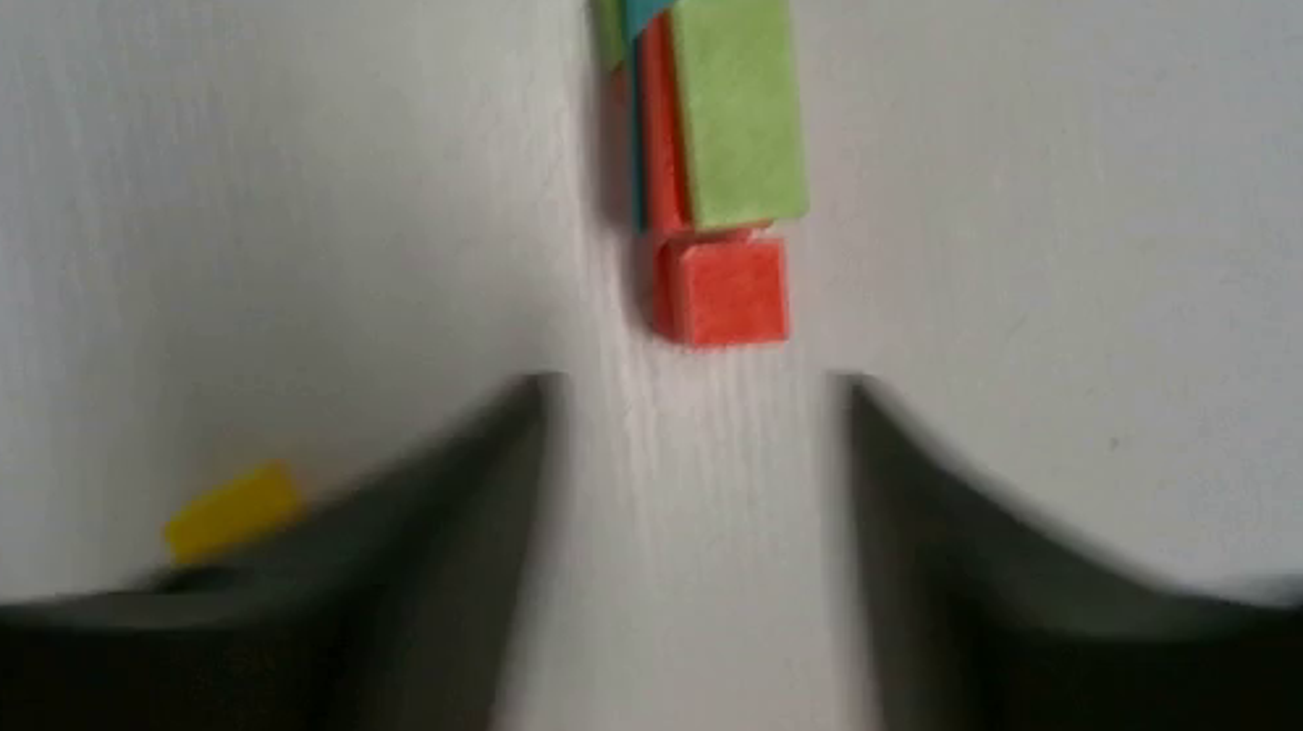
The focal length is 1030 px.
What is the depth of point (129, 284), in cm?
25.6
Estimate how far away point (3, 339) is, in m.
0.249
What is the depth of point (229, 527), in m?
0.257
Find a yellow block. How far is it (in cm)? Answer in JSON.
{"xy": [255, 504], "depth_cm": 26.2}
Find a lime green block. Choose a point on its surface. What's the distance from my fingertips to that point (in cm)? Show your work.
Where the fingertips would meet: pixel (693, 400), depth ≈ 14.9 cm
Lime green block: pixel (732, 48), depth ≈ 21.6 cm
Ahead = object depth - fingertip depth = 21.6 - 14.9 = 6.7 cm
Right of the fingertips ≈ 0.5 cm
Down from the fingertips ≈ -6.6 cm
Straight-line distance = √(ahead² + right² + down²) = √(6.7² + 0.5² + (-6.6)²) = 9.4 cm
